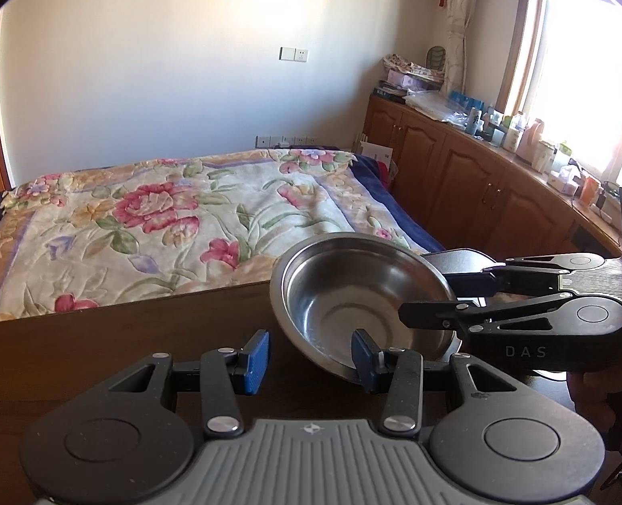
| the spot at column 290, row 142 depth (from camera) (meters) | 1.906 |
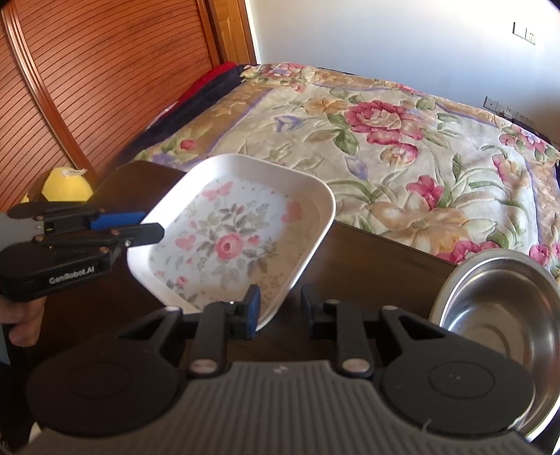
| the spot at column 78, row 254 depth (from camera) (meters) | 0.128 |
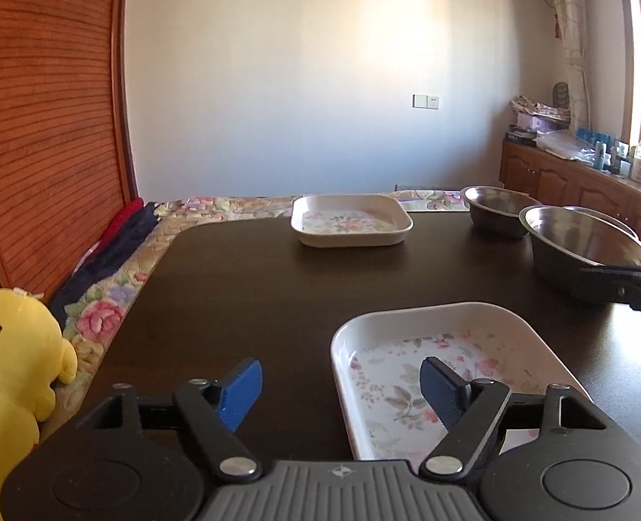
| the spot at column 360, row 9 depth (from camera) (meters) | 1.703 |
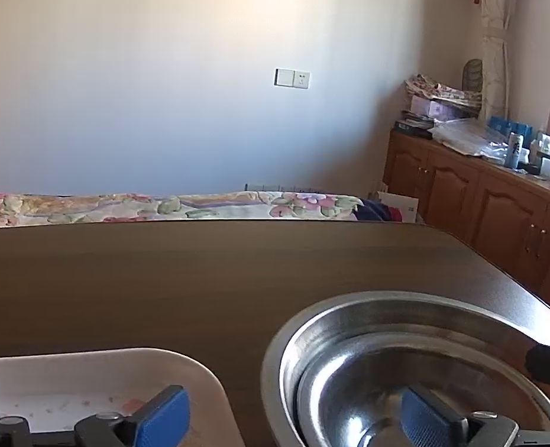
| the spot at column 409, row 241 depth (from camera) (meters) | 0.515 |
